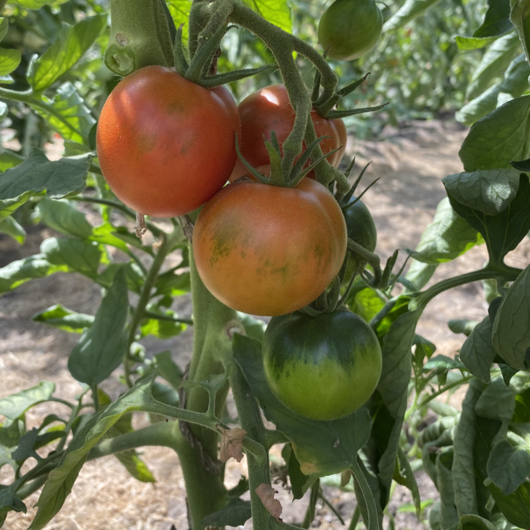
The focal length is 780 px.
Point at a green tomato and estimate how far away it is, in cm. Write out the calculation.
Position in the image: (321, 363)
Endpoints: (262, 349), (379, 376)
Size in pixels = sqrt((379 - 262)**2 + (376 - 349)**2) = 120 px
Physical size ~ 5.7 cm
Distance from the camera = focal length * physical size / size in pixels = 780 * 5.7 / 120 = 37.0 cm
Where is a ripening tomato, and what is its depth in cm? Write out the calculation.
Position in the image: (269, 245)
Endpoints: (195, 259), (345, 230)
Size in pixels = sqrt((345 - 195)**2 + (259 - 230)**2) = 153 px
Physical size ~ 6.5 cm
Distance from the camera = focal length * physical size / size in pixels = 780 * 6.5 / 153 = 33.1 cm
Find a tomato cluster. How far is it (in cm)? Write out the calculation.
Position in the image: (247, 225)
Endpoints: (141, 69), (367, 397)
Size in pixels = sqrt((367 - 141)**2 + (397 - 69)**2) = 398 px
Physical size ~ 17.1 cm
Distance from the camera = focal length * physical size / size in pixels = 780 * 17.1 / 398 = 33.5 cm
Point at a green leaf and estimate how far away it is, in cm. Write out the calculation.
Position in the image: (301, 430)
Endpoints: (233, 343), (350, 464)
Size in pixels = sqrt((350 - 233)**2 + (464 - 343)**2) = 168 px
Physical size ~ 8.9 cm
Distance from the camera = focal length * physical size / size in pixels = 780 * 8.9 / 168 = 41.3 cm
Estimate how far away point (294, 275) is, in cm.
32.7
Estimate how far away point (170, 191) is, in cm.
33.5
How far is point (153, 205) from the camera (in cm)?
34.2
